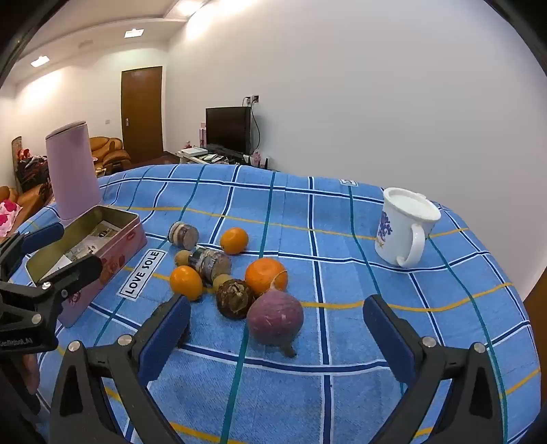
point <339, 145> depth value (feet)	4.1
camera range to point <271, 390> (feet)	0.5
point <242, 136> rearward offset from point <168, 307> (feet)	5.2
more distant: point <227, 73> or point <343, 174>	point <227, 73>
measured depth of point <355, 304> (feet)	0.7
